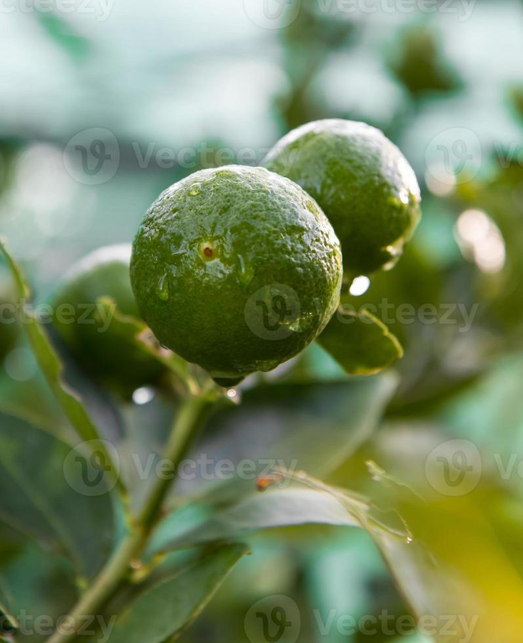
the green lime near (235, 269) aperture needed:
3.7 cm
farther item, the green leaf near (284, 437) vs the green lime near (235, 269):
the green leaf
